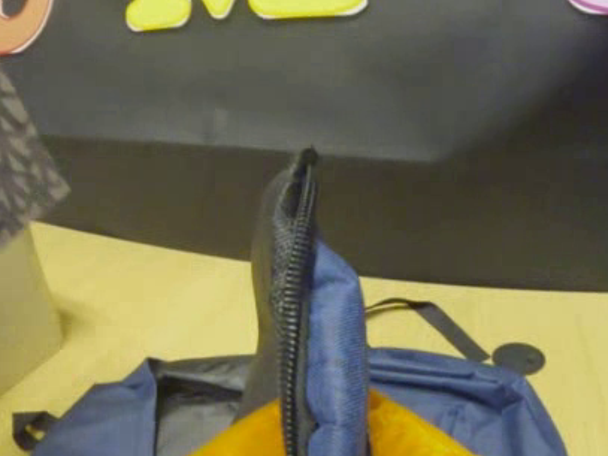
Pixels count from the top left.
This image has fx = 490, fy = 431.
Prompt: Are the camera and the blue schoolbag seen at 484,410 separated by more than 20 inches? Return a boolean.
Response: false

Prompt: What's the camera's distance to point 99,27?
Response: 23.8 inches

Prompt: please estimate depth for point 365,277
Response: 24.5 inches

